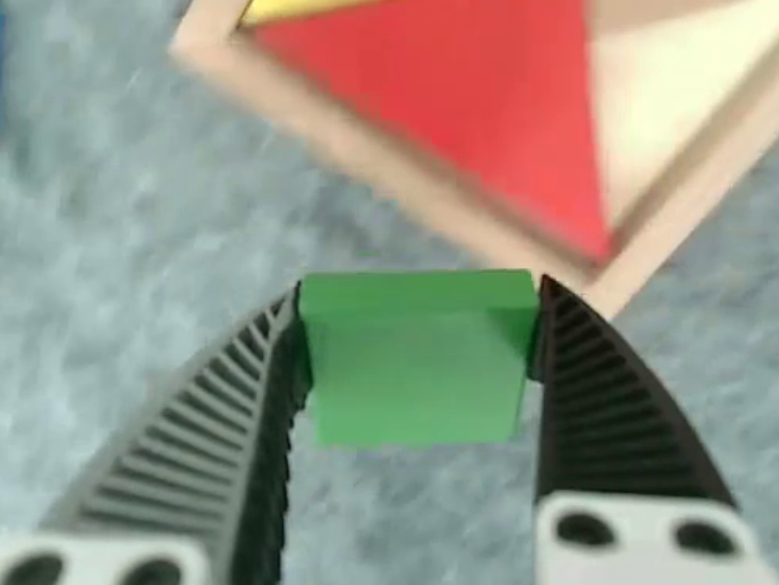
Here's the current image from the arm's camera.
Could you tell me whether the green square would fit into a gap 71 millimeters wide? Reply YES or NO.
YES.
how far away is the green square near (415, 367) from the wooden tray near (362, 156)
(Unit: mm)
55 millimeters.
From this vantage point, how far off is the red triangle, in mm?
153 millimeters.
